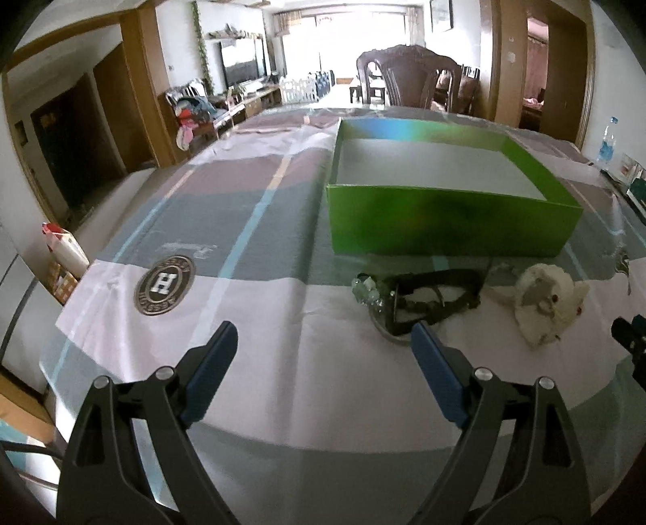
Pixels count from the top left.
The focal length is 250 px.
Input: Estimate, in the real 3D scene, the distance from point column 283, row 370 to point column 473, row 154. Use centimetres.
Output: 38.2 centimetres.
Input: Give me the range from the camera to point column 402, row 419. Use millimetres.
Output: 128 millimetres.
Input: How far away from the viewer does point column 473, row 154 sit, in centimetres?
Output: 30.9 centimetres.
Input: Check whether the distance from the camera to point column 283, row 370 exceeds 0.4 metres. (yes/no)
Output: No.
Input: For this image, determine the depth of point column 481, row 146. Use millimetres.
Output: 310 millimetres.
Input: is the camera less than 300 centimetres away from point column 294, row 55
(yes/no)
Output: No.
